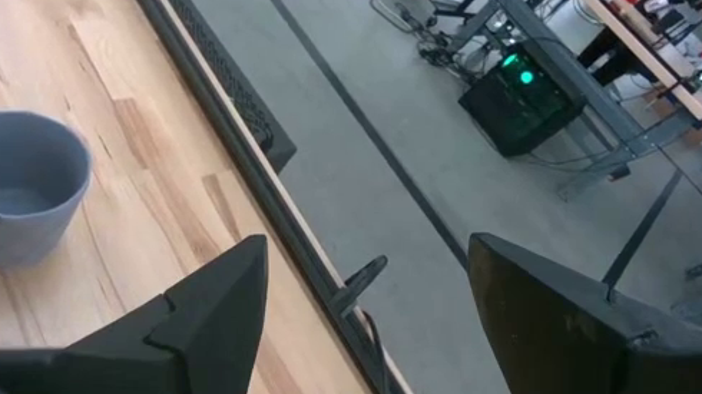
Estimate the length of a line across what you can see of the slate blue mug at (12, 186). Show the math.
Physical size: about 11.7 cm
Endpoints: (12, 112), (12, 267)
Apparent size = 267 - 112 = 155 px
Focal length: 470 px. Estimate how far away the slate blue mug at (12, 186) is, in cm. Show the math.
Distance from the camera = focal length * physical size / apparent size = 470 * 11.7 / 155 = 35.5 cm
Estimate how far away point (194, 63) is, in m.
0.569
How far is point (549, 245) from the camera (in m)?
2.370
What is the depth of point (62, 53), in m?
0.496
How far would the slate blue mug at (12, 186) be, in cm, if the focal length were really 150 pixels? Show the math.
Distance from the camera = focal length * physical size / apparent size = 150 * 11.7 / 155 = 11.3 cm
